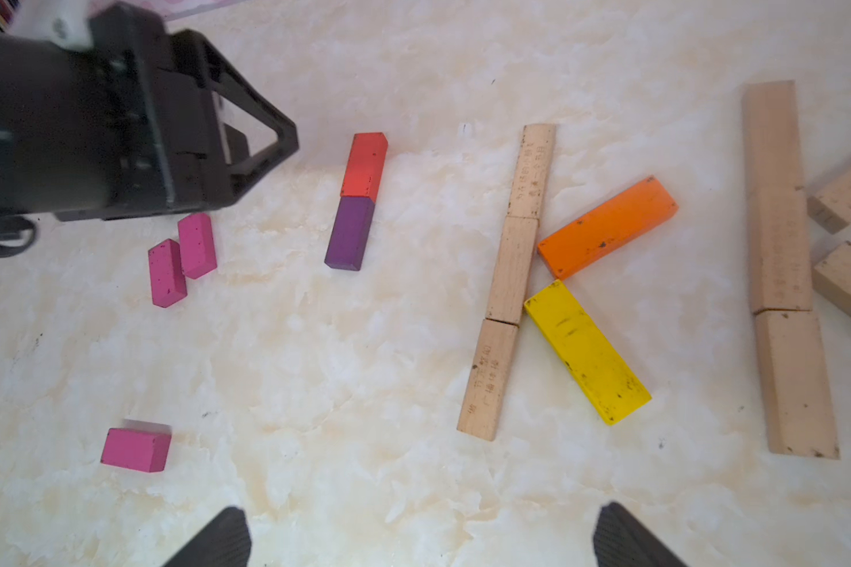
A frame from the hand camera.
Would it be wrong to say the gripper is to the right of the yellow block at (616,391) in the wrist camera image?

yes

To keep clear of the yellow block at (616,391), should the operator jog the gripper to the right or left, as seen in the camera image?

left

Suppose someone pokes the magenta painted block at (167,276) so it slides right in the picture; does it go away from the centre or toward the centre of the frame?

toward the centre

In standard image coordinates, is the x value of the orange block at (643,207) less than half the image width?

no

To focus on the yellow block at (616,391) instead of the magenta painted block at (167,276), should a photographer set the lens nearer or farther?

nearer

If this photo were mirrored by mistake, on which side of the magenta painted block at (167,276) would the orange block at (643,207) appear, right or left?

left

